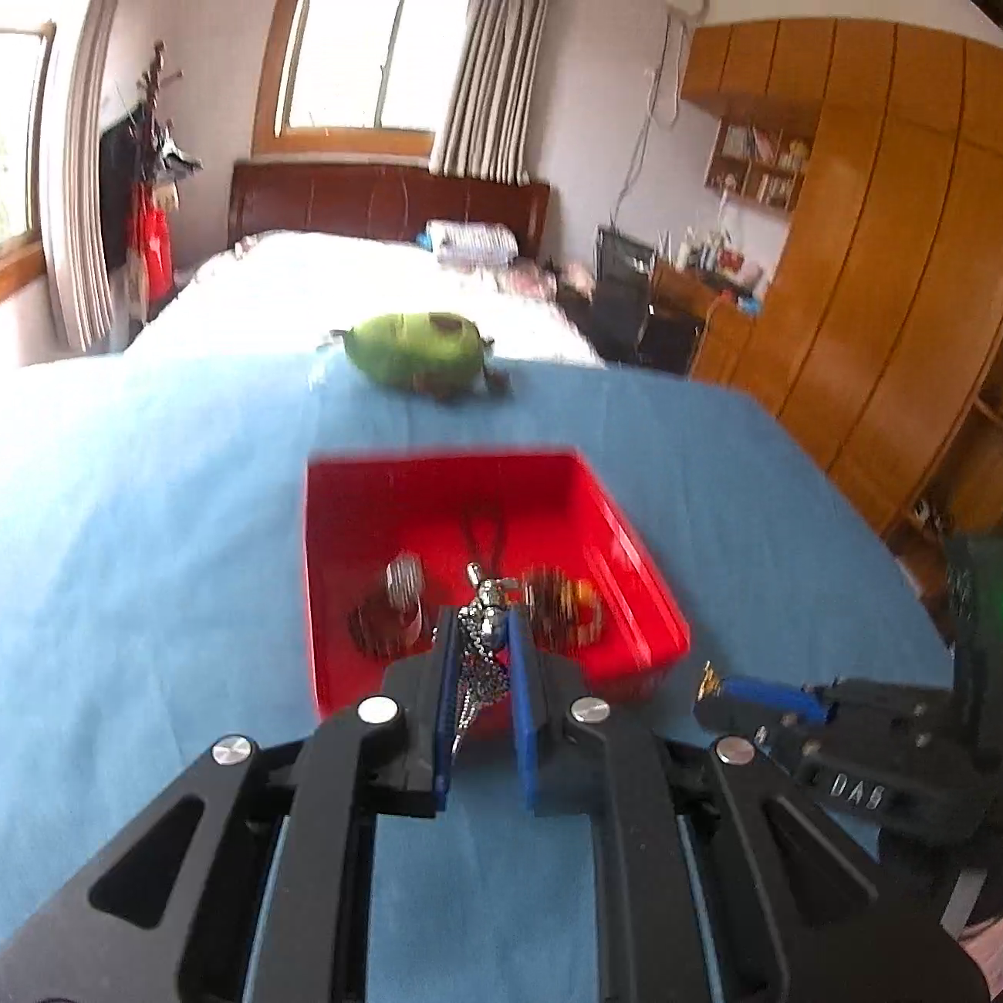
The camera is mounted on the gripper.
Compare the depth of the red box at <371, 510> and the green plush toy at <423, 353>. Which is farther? green plush toy
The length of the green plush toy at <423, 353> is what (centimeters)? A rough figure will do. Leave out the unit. 18
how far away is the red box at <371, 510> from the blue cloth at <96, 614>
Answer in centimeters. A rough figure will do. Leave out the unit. 27
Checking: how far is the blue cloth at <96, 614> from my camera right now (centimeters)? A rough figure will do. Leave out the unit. 28
